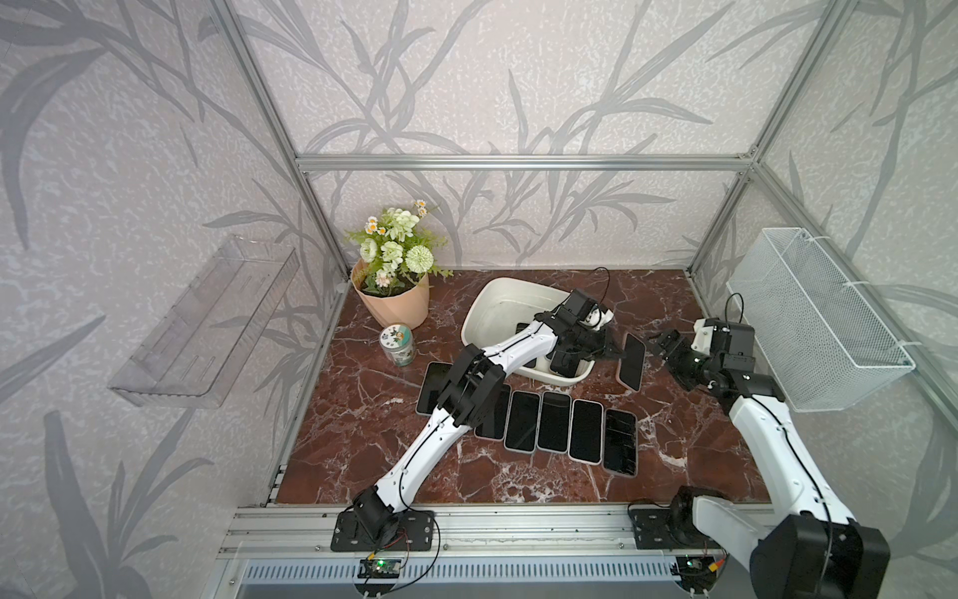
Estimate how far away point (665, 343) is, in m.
0.74
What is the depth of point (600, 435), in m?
0.87
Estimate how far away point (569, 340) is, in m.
0.80
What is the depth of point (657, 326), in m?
1.08
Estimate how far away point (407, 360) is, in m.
1.00
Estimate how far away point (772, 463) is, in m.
0.47
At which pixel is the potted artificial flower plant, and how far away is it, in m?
(391, 278), 0.951 m
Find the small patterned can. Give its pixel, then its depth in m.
(397, 341), 0.949 m
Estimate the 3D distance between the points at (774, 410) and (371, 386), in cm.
85.8
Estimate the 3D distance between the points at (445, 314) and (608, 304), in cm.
50.4
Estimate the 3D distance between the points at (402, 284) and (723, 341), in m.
0.73
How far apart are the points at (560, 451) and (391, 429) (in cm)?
40.5
